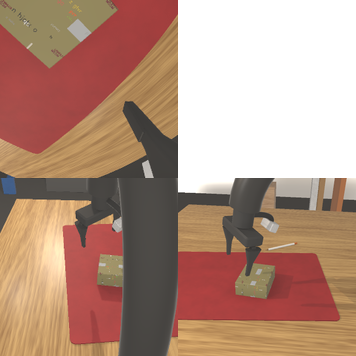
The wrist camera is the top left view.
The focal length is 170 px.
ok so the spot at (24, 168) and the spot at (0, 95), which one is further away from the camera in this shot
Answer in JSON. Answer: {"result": "spot at (24, 168)"}
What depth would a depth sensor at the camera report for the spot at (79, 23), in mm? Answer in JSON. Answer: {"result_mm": 139}
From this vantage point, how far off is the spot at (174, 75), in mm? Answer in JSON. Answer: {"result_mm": 245}
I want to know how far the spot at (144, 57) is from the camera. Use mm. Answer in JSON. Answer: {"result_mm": 219}
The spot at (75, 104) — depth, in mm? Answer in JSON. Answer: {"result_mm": 257}
